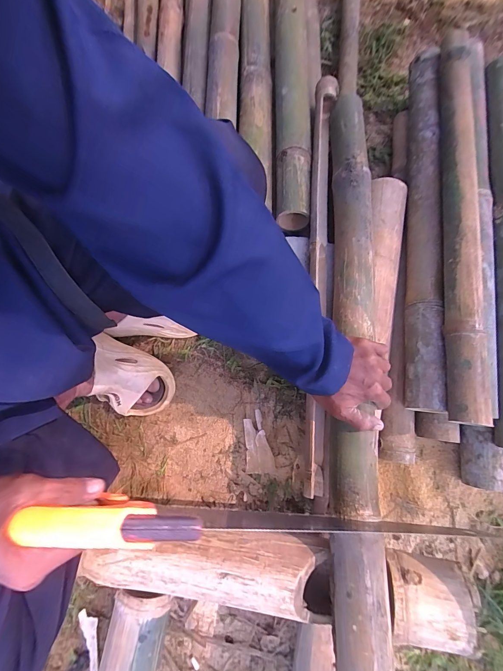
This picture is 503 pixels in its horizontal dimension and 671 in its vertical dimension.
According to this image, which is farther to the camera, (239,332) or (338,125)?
(338,125)

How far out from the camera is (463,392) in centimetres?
40.0

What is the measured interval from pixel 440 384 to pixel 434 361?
3.3 centimetres

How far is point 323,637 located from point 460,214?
629 mm

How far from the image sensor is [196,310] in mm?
294

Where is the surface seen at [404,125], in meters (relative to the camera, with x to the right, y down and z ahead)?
(0.292, -0.401, 0.583)

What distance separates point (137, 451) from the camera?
0.575 metres

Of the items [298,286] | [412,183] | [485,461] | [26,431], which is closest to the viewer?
[298,286]

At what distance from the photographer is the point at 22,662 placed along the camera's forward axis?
0.322 meters

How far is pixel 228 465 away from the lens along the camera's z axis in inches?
21.82

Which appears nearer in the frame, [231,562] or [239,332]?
[239,332]

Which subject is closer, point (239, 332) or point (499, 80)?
point (239, 332)

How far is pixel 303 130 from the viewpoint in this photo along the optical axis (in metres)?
0.558

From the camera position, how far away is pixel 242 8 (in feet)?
2.300

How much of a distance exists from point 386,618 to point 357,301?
37.1cm

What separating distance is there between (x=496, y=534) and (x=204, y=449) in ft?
1.616

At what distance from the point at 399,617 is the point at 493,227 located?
1.830 feet

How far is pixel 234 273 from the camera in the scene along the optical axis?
0.806 feet

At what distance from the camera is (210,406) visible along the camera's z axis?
582 millimetres

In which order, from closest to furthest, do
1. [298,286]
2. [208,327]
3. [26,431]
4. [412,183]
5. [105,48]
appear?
[105,48] → [298,286] → [208,327] → [26,431] → [412,183]

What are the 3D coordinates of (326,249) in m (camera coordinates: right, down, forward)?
(0.127, -0.148, 0.523)

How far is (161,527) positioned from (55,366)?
195mm

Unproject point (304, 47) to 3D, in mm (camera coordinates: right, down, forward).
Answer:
(115, -624, 655)
